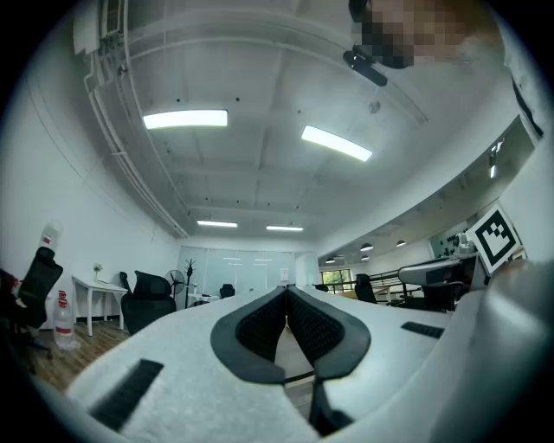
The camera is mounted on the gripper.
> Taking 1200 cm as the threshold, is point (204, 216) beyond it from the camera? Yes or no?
no
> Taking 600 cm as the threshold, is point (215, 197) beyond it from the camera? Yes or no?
no
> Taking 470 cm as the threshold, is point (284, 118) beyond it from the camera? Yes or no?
no
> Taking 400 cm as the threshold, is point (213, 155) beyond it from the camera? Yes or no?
no
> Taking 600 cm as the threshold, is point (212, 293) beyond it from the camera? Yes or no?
no
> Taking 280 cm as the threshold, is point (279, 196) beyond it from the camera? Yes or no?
yes
